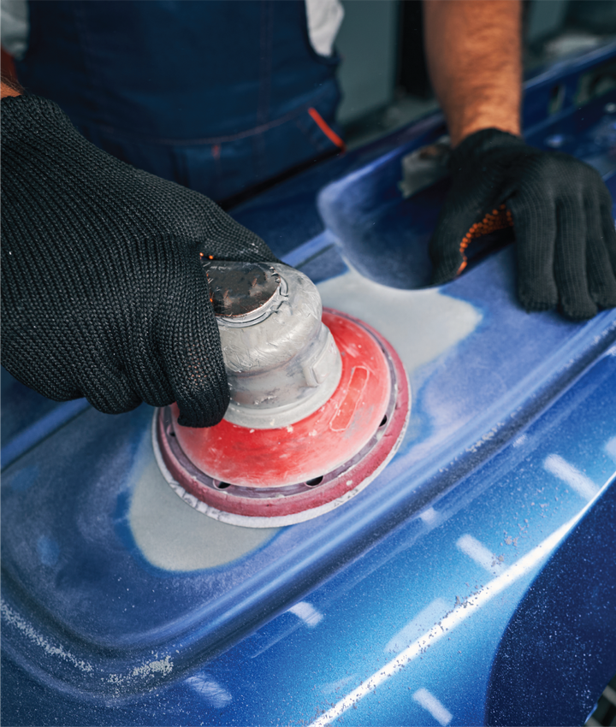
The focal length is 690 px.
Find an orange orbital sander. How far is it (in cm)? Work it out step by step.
Position in the image: (287, 405)
Endpoints: (248, 526), (315, 287)
Span in the image = sqrt((315 - 248)^2 + (526 - 287)^2) = 248 px
Actual span: about 14.0 cm
Distance = focal length * actual span / span in the image = 690 * 14.0 / 248 = 39.0 cm
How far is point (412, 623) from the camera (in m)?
0.35
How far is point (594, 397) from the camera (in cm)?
41.3
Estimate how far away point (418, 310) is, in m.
0.46
